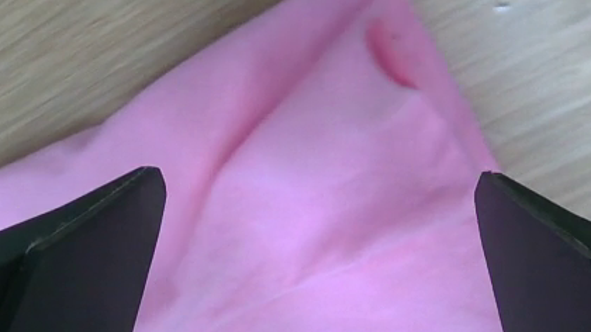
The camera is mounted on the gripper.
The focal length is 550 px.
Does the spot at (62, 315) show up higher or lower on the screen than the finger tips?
lower

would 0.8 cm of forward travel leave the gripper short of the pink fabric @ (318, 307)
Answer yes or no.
yes

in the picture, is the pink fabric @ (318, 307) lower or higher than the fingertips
lower

